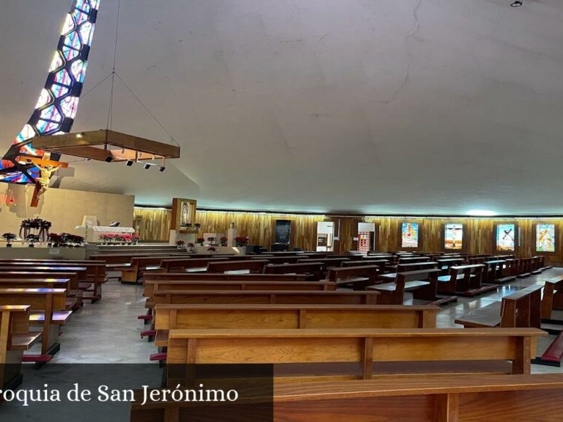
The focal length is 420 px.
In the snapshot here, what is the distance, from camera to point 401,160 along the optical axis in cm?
1010

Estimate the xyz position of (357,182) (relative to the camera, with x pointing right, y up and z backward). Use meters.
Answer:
(2.21, 0.82, -12.26)

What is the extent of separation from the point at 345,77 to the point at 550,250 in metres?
13.9

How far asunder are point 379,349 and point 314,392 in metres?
0.95

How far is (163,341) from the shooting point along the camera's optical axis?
8.18 ft

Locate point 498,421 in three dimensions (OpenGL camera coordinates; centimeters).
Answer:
(66, -64, -127)

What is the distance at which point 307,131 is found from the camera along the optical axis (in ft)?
31.0

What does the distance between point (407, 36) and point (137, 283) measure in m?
6.33

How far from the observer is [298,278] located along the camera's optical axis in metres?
5.09

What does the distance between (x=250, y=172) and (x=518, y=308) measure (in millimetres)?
8982

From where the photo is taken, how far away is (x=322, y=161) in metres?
10.8

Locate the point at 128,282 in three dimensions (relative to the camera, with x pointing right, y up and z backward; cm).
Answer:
(-294, -138, -829)

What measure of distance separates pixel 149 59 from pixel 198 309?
642cm

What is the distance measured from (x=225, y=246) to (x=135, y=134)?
6.11 meters

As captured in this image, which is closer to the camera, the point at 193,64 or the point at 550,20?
the point at 550,20

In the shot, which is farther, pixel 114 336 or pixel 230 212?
pixel 230 212

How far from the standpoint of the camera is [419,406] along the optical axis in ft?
3.97

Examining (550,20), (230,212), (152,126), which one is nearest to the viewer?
(550,20)

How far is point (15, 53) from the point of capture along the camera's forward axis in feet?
23.9

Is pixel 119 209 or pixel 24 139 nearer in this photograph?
pixel 24 139

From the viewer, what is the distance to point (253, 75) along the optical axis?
783cm

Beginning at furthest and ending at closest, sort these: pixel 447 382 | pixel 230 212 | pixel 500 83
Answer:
1. pixel 230 212
2. pixel 500 83
3. pixel 447 382

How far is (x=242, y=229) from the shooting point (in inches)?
788
